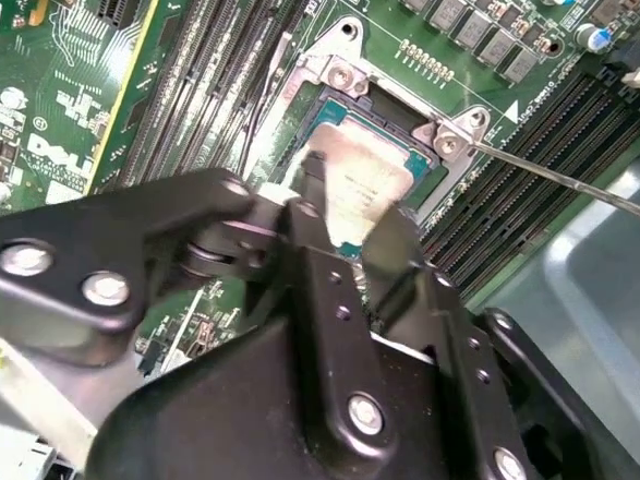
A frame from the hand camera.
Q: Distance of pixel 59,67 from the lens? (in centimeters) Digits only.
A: 15.0
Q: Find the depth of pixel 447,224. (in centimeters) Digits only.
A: 17.7
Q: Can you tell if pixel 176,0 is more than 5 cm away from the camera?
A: Yep
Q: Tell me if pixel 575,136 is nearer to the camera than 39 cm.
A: Yep
